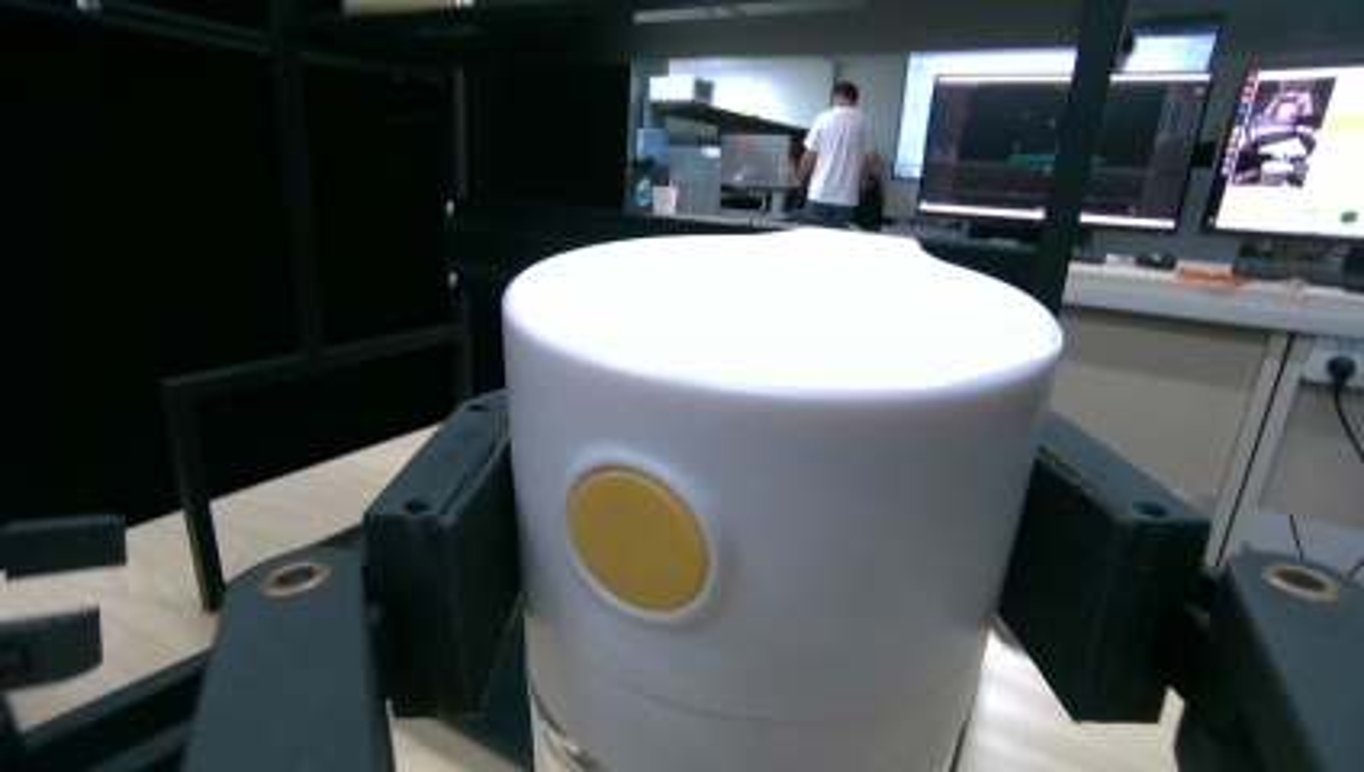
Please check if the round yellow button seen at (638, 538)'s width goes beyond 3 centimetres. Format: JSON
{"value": false}
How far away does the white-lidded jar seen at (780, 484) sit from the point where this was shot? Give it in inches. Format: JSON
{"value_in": 2}
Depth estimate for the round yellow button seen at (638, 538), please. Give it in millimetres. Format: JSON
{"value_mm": 60}
